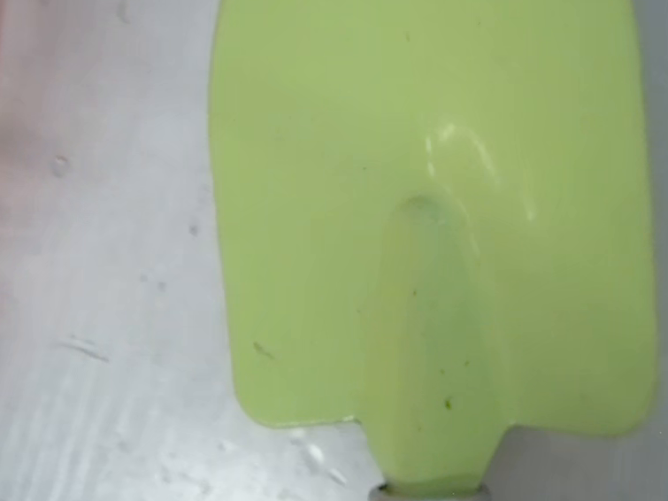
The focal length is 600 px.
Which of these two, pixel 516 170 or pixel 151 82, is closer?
pixel 516 170

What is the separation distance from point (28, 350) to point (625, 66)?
109 mm

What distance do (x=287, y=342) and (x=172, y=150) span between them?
3.8 centimetres

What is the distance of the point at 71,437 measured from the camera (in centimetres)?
11.2

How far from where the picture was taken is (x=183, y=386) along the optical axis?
0.348 feet

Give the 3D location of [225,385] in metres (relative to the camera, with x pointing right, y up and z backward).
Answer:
(-0.018, -0.022, -0.104)

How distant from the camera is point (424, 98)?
0.08 metres

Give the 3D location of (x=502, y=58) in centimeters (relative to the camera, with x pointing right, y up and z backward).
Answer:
(2.3, 2.4, -7.8)

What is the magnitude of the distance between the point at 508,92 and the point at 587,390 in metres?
0.04

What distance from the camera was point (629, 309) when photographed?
0.08 metres

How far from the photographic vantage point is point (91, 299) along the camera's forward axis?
110 mm

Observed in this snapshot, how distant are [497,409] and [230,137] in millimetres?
54

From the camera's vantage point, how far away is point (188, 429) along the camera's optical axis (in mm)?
106

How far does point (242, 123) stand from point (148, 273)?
0.03 meters

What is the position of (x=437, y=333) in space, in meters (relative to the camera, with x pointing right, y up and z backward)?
(0.015, -0.011, -0.081)

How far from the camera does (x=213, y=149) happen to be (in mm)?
91

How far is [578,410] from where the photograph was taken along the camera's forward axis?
0.08m

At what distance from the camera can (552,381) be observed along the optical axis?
0.264 feet

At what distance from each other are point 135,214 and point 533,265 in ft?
0.22

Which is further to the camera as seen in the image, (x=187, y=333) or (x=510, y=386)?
(x=187, y=333)

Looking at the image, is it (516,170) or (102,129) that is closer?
(516,170)
